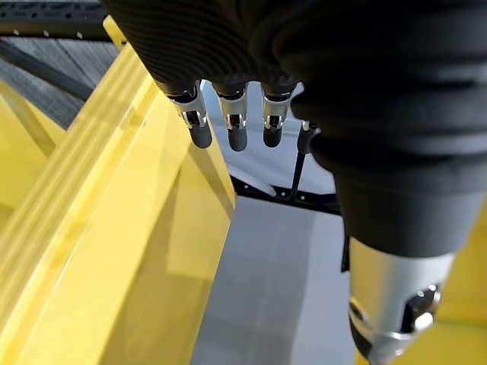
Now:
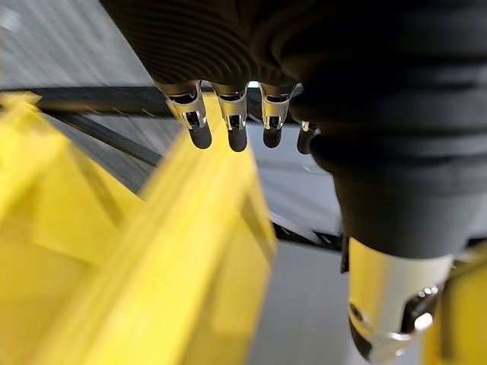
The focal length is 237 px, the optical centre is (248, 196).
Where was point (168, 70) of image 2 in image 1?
on the gripper
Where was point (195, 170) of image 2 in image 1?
[131, 89]
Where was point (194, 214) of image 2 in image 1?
[130, 138]
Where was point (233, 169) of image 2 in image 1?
hidden
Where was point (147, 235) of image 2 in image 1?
[72, 158]
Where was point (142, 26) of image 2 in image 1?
on the gripper
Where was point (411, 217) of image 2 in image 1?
on the gripper
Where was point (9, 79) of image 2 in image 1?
out of view
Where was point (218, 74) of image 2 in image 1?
on the gripper
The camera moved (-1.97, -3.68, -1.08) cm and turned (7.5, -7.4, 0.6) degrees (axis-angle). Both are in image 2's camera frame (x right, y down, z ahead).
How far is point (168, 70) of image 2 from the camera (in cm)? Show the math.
Match in image 1: it moves with the camera, so can't triangulate
Depth by eye ≈ 8.9 cm
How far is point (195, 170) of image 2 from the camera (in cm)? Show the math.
Match in image 1: (131, 89)
Lens distortion: small
Without the rotation = (131, 89) rotated by (-7.5, 7.4, -0.6) degrees = (171, 130)
Disparity in y = 130 − 170 = -40 px
Pixels from centre = 130 − 196 = -66 px
Depth = (focal length × move down − pixels from centre × move ahead) ÷ disparity = (237 × (-3.68) − (-66) × (-1.08)) ÷ (-40) = (-872.16 − 71.28) ÷ (-40) = -943.44 ÷ (-40) = 23.6 cm
